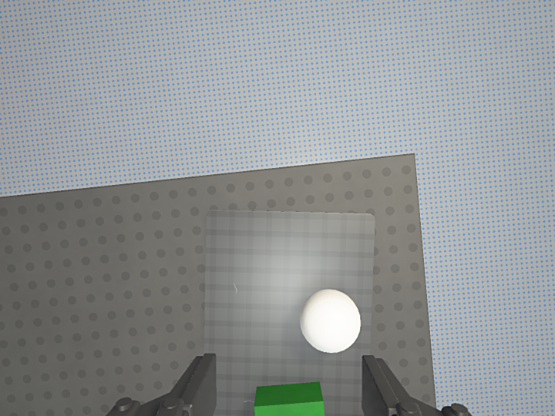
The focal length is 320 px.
* **point (156, 60) to the ball at (330, 320) dist:** 1320 millimeters.
* **point-to-point distance point (15, 400)–point (506, 78):** 1698 millimeters.
* **shallower of the ball at (330, 320) and point (15, 400):** The ball at (330, 320).
* **distance camera to point (156, 60):** 1292 millimeters.
* **nearer to lens (point (506, 78) / point (219, 388)):** Point (219, 388).
* **depth reading for point (513, 162):** 1284 millimeters.
